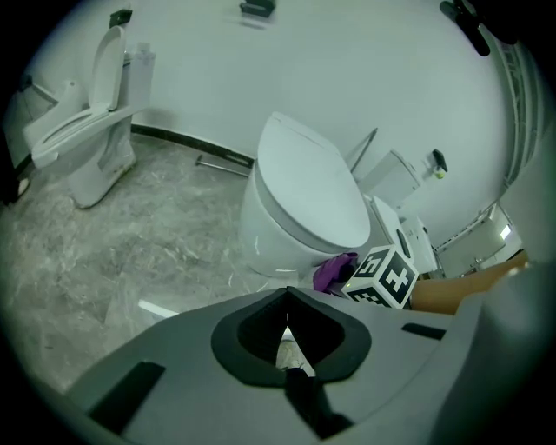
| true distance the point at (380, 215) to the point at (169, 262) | 103.3 cm |
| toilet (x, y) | (304, 195) |
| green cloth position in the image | No green cloth visible |
